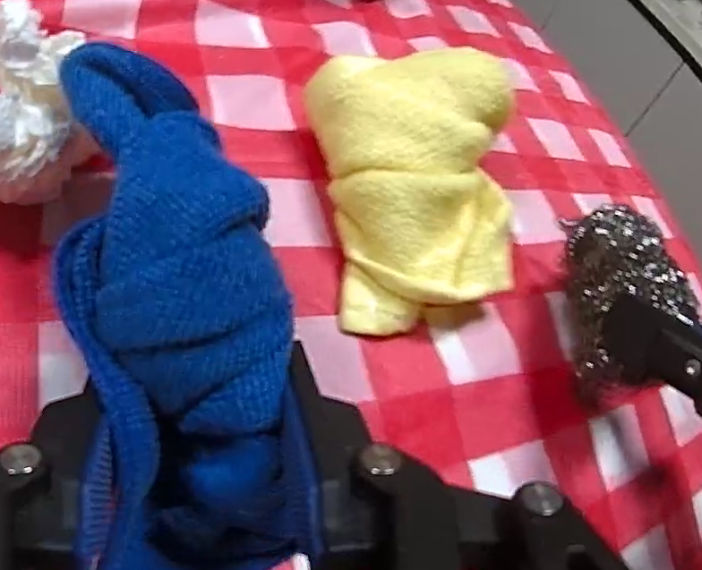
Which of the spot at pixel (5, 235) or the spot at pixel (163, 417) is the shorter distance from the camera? spot at pixel (163, 417)
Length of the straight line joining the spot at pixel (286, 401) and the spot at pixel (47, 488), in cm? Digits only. 4.6
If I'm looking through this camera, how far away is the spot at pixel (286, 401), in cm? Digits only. 10.1
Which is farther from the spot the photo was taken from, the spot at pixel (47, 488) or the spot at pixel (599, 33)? spot at pixel (599, 33)
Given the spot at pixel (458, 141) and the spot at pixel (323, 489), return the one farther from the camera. spot at pixel (458, 141)
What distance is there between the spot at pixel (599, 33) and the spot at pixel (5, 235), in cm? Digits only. 156.1
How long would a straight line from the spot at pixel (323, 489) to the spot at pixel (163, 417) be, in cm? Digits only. 3.8
